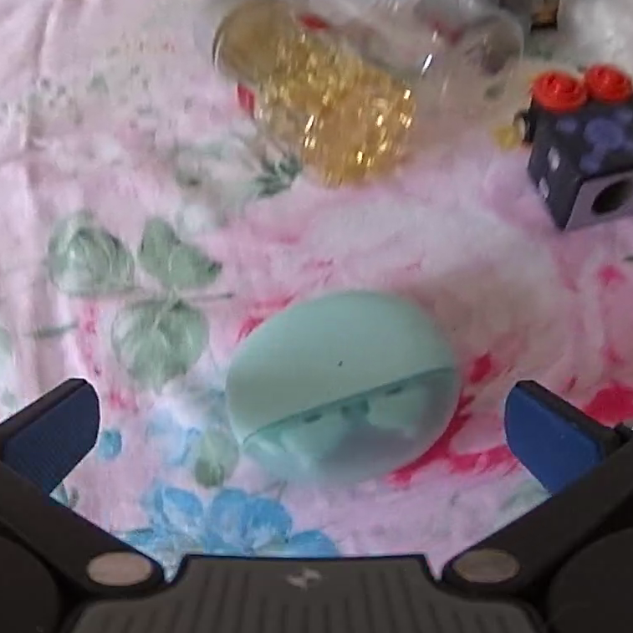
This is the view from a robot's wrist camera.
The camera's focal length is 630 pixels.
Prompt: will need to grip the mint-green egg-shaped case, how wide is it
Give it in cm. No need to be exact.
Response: 6

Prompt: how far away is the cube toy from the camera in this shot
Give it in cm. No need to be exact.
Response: 18

